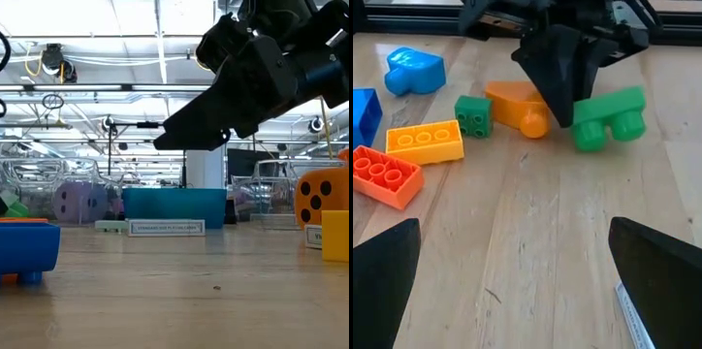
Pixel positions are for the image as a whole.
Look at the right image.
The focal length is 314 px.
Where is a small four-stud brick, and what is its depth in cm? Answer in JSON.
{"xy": [473, 114], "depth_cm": 28.5}
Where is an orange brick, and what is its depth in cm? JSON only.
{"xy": [518, 104], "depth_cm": 28.9}
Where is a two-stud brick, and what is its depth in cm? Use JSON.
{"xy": [610, 115], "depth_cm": 25.9}
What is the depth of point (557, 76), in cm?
25.4
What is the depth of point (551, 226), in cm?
22.8
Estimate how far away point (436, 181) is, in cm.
26.3
